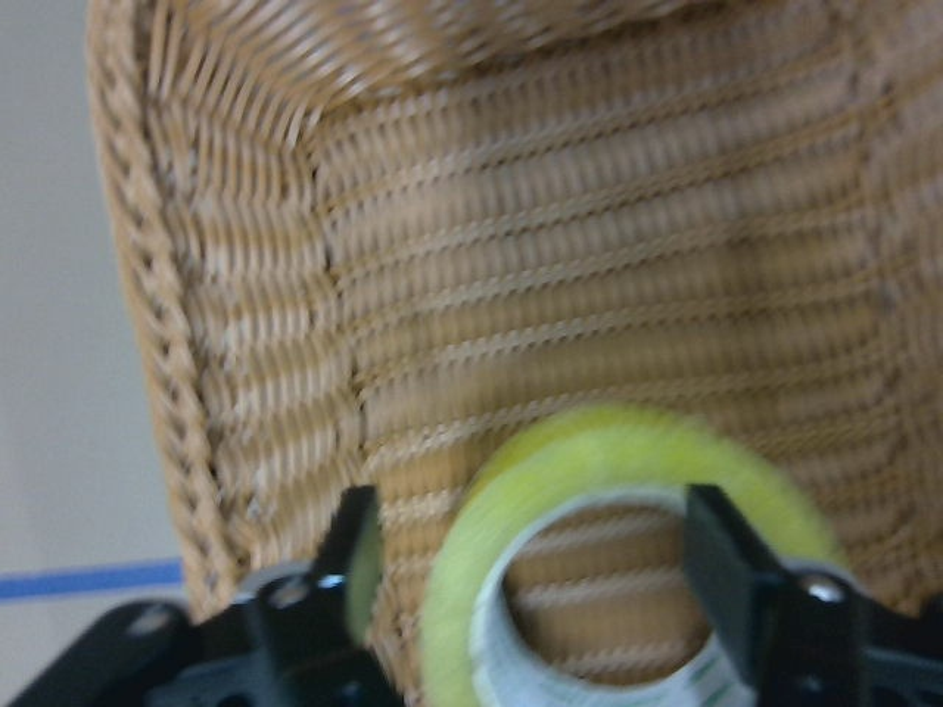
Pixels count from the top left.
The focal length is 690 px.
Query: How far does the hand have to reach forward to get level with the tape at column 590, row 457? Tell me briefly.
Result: 0.3 in along the approach axis.
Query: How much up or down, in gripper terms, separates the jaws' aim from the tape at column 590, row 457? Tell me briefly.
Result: Around 0.5 in up, I think.
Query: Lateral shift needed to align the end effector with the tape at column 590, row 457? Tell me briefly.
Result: Estimate: 0.5 in right.
